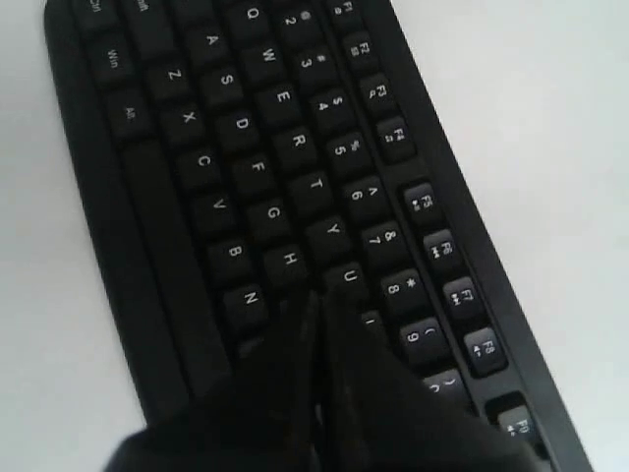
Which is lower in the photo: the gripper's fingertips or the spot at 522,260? The gripper's fingertips.
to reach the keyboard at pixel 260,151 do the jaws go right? No
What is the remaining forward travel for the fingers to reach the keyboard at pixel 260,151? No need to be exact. Approximately 8 centimetres.
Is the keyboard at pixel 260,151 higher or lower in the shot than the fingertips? Higher.
